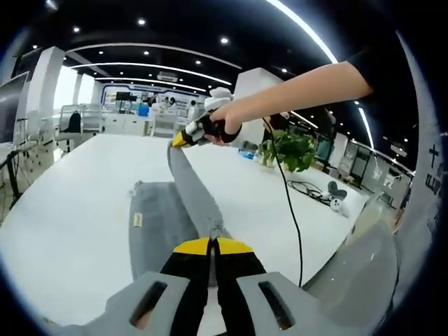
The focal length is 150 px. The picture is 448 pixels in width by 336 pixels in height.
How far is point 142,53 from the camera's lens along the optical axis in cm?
305.6

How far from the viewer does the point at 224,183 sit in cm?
58.0

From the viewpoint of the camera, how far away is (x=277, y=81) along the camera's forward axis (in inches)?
126.94

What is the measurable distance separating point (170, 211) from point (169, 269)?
28.9cm

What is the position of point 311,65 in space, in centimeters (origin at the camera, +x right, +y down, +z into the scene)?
(216.2, -242.4, 226.5)

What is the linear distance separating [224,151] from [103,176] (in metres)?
0.894

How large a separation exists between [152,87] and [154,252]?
6687 millimetres

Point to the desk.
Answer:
(70, 203)

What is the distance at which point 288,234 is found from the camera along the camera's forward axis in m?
0.348

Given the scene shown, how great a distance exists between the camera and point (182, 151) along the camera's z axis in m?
0.365

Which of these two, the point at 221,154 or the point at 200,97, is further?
the point at 200,97

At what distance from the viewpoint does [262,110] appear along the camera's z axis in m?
0.256

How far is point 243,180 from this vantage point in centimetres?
64.6

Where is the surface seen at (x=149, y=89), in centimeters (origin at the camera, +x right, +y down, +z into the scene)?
(-292.1, -342.8, 512.7)

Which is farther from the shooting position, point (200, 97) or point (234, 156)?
point (200, 97)

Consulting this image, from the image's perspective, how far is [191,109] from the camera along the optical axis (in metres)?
3.829

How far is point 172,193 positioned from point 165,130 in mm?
2501
